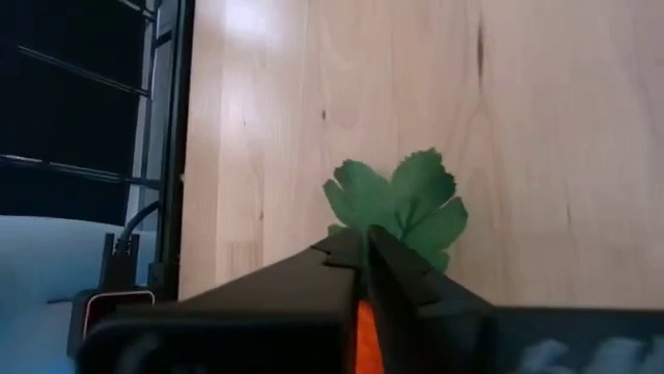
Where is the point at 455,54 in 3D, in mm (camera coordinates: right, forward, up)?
(60, 157, 62)

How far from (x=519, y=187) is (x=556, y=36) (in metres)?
0.063

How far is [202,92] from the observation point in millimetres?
276

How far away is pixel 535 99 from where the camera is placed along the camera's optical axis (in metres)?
0.135

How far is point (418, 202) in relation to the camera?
0.113 meters

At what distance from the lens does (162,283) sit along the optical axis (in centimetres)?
25.2

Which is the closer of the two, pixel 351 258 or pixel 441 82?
pixel 351 258

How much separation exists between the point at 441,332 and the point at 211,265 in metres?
0.213

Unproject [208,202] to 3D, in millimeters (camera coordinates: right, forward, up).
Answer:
(-92, 250, -12)

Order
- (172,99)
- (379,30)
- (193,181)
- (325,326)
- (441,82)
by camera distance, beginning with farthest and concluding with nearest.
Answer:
(172,99) → (193,181) → (379,30) → (441,82) → (325,326)

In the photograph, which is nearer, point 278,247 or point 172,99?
point 278,247

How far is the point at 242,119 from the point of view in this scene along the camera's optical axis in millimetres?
242

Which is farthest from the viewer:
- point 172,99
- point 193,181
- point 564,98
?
point 172,99

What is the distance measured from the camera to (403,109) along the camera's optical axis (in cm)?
16.9

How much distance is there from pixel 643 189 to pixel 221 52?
0.906ft

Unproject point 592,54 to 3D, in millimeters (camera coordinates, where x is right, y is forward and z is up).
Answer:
(101, 125, 50)

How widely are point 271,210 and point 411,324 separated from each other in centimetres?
15.6

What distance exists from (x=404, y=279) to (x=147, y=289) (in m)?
0.239

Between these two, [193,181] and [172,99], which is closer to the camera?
[193,181]

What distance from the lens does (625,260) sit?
0.367 ft

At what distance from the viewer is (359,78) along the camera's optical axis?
187 millimetres

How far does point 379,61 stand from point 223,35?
158mm

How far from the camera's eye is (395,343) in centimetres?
7.7
